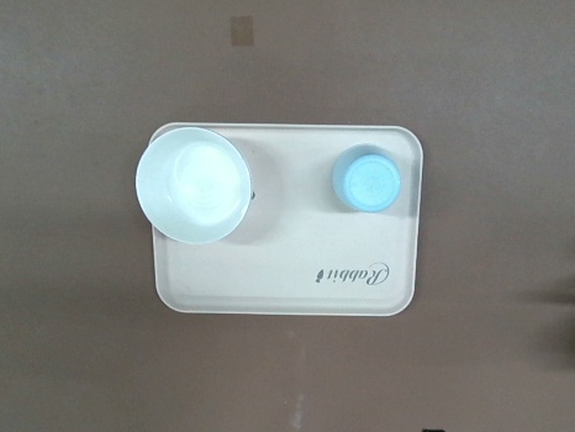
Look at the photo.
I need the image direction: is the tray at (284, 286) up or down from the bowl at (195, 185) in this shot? Down
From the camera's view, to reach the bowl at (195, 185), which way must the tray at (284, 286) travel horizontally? Left
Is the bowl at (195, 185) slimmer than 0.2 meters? Yes
